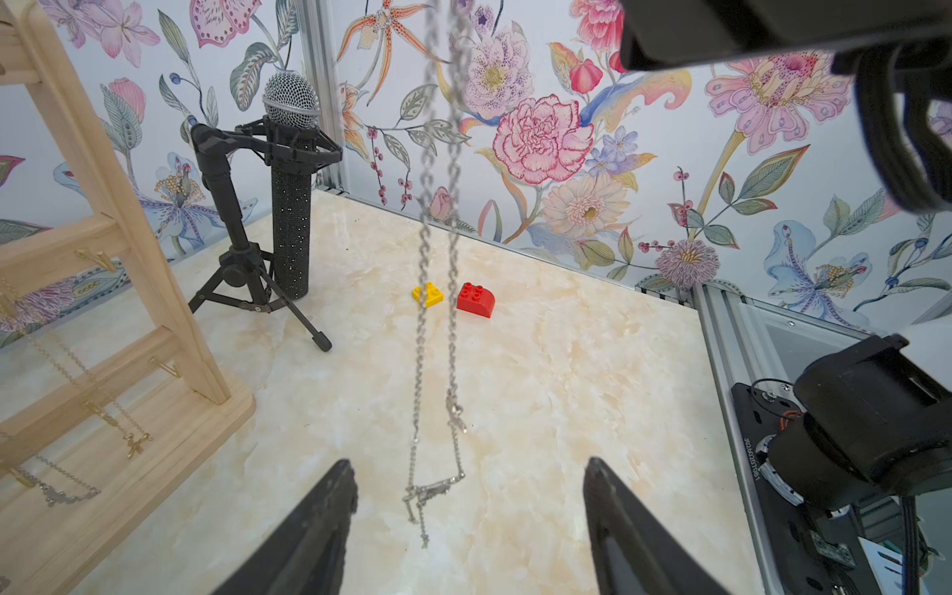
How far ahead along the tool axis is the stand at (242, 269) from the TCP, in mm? 247
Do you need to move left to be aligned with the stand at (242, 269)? Yep.
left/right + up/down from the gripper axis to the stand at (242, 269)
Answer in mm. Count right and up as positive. [-230, -47]
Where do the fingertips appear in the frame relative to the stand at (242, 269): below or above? Below.
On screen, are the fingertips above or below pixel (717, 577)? Above.
